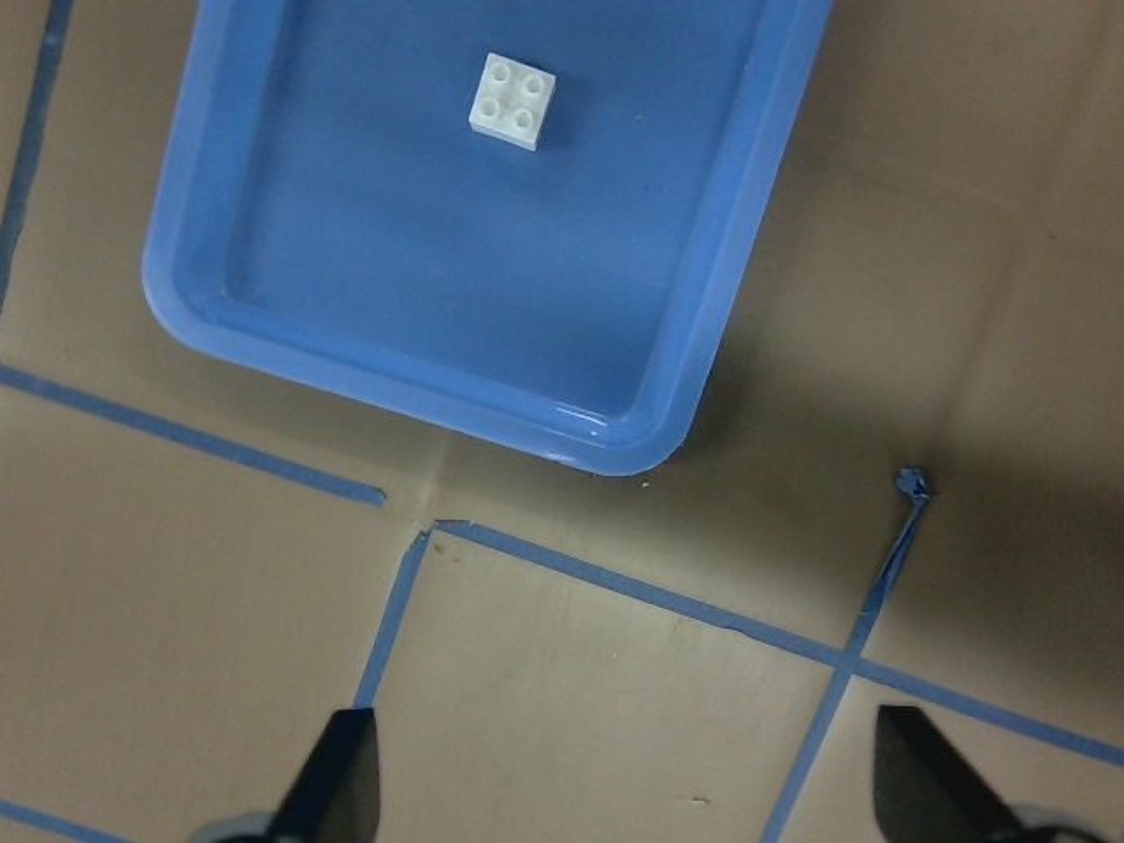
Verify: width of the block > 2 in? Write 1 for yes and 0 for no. 0
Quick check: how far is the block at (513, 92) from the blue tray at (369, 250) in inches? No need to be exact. 4
